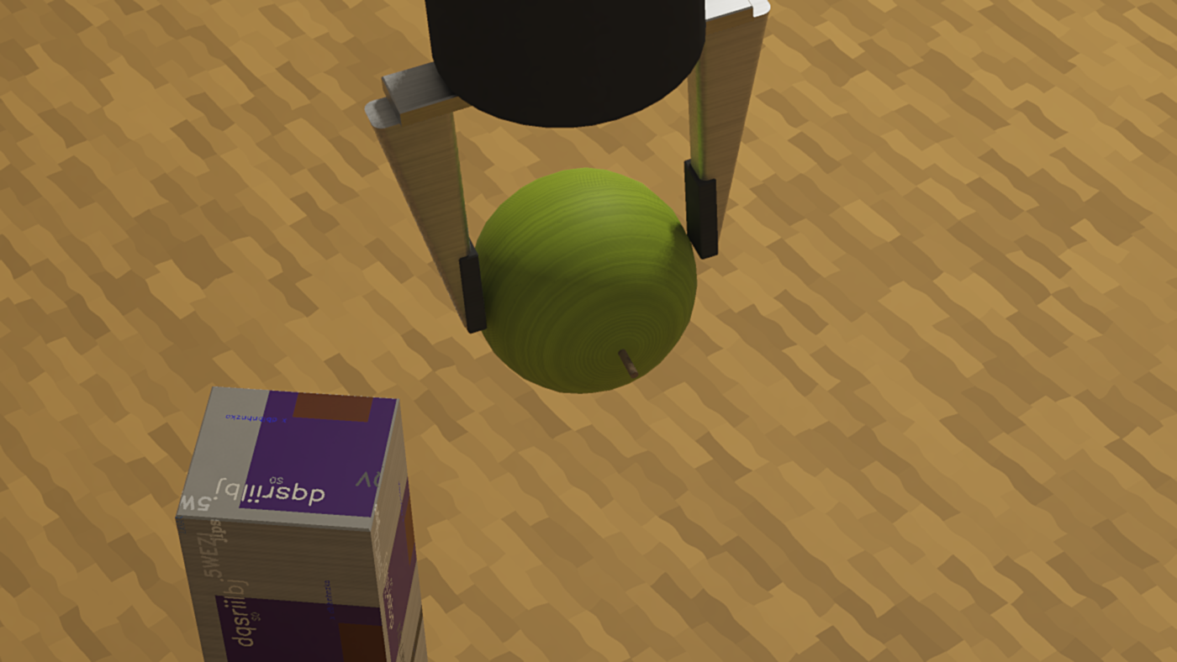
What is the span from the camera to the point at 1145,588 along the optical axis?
1190 millimetres

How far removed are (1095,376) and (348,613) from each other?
426mm

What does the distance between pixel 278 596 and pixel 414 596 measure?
9.0 cm

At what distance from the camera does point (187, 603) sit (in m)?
1.197

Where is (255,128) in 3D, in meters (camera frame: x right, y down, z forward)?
(-0.170, -0.104, 1.412)

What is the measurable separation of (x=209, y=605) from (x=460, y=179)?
11.64 inches

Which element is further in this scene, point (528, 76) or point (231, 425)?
point (231, 425)

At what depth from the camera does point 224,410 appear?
3.336 feet

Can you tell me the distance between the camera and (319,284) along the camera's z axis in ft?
4.369

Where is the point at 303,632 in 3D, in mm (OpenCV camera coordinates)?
(-106, 112, 1022)

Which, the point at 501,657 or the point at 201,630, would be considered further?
the point at 501,657

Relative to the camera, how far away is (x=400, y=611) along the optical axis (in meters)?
1.054

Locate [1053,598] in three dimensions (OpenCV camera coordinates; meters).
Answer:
(0.200, 0.115, 1.187)

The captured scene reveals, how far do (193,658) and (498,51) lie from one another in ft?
1.709

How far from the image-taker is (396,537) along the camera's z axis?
3.389ft

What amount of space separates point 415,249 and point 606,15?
0.643 metres

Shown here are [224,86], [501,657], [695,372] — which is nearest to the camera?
[501,657]

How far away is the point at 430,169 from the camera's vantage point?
0.772 metres

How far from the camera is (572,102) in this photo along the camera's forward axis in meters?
0.731

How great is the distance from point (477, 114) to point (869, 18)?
0.218m

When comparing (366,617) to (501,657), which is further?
(501,657)

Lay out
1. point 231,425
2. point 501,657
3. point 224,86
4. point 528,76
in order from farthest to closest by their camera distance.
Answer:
point 224,86
point 501,657
point 231,425
point 528,76

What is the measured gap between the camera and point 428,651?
1.175m
